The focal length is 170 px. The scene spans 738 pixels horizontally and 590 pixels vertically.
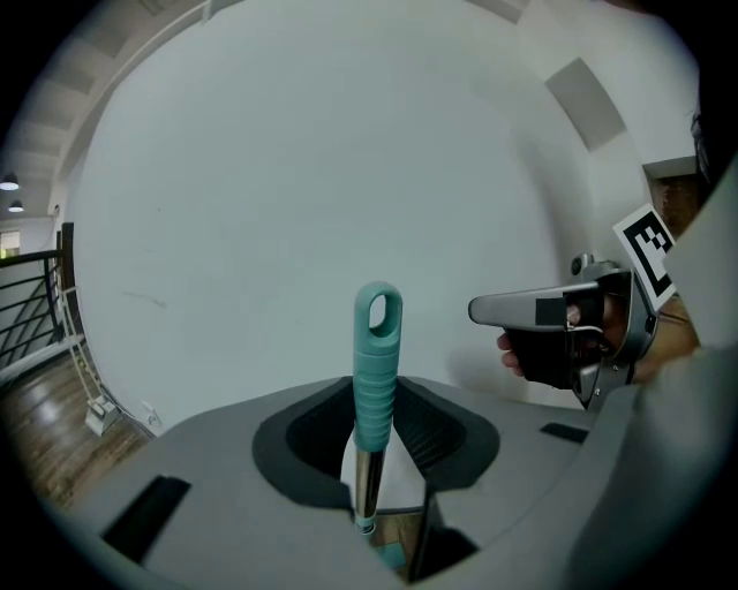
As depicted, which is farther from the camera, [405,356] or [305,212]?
[405,356]

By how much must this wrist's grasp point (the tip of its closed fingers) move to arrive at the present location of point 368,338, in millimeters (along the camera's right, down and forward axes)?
(-9, -33, -30)

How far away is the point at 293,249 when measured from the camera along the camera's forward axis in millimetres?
232

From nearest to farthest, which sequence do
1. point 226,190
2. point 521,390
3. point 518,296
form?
point 518,296, point 226,190, point 521,390

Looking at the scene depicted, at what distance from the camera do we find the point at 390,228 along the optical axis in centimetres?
23.3

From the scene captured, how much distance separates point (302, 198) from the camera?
21.9 centimetres

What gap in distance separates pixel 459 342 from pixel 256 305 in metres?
0.336

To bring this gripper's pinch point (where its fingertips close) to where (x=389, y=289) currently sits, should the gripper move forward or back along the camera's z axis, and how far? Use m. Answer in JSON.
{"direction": "back", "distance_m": 0.027}

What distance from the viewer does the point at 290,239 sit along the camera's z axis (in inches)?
9.03

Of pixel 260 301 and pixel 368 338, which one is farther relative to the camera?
pixel 260 301

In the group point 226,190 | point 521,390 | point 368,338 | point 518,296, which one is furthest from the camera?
point 521,390

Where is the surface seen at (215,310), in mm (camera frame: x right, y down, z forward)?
(-269, 29, 243)

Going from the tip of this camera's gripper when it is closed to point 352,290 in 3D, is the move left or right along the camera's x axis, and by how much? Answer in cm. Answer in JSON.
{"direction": "left", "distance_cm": 3.3}

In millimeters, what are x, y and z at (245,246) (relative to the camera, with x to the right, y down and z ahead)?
(-190, -73, 227)

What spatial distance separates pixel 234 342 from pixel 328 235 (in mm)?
246

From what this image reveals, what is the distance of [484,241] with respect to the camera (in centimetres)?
24.0

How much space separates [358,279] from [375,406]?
7.04 inches

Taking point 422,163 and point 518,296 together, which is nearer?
point 518,296

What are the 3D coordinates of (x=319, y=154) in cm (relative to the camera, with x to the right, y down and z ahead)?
(-7.2, -20.2, 20.8)

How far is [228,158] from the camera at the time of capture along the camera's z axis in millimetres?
197

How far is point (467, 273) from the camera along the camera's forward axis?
248 mm

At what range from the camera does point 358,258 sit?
23.8 cm

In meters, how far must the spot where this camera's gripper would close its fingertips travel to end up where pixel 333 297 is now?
0.157

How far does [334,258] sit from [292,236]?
2.75 inches

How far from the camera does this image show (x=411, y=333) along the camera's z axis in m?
0.261

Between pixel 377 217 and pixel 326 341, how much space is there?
0.198 metres

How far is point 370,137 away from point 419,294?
246 millimetres
